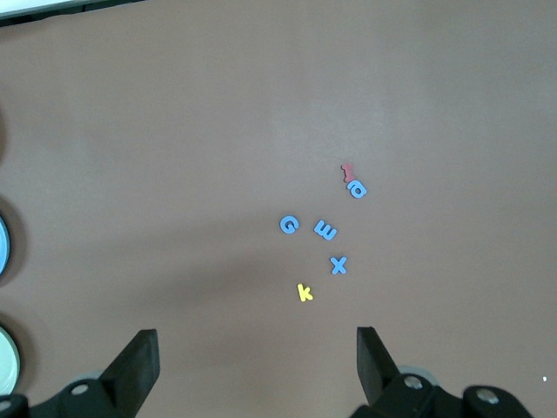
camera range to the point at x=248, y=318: 636 mm
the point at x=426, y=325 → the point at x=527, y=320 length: 190 mm
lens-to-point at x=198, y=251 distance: 624 mm
